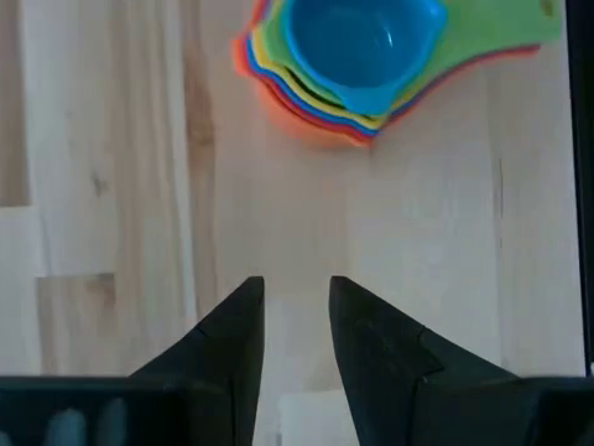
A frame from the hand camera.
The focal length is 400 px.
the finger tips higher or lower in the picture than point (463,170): lower
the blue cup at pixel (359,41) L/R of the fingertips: right
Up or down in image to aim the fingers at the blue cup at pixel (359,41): up
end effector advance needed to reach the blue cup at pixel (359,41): 99 millimetres
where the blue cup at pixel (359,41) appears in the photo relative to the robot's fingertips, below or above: above
